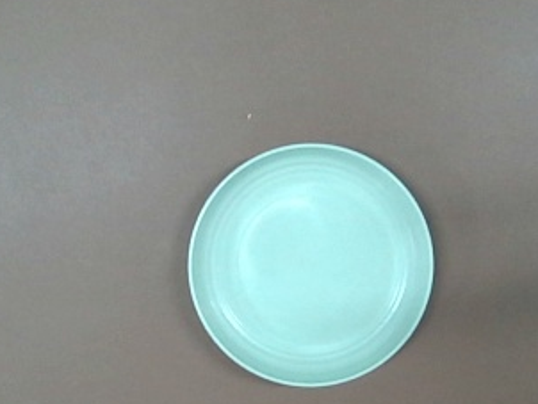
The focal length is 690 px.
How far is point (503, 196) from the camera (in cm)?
53.9
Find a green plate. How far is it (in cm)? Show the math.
Pixel: (312, 242)
Edge pixels: (189, 265), (433, 265)
Size in the image = 433 - 189 = 244 px
Actual size ≈ 18.9 cm
Distance from the camera = focal length × actual size / size in the image = 690 × 18.9 / 244 = 53.4 cm
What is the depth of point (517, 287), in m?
0.551
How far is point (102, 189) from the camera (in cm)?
54.6
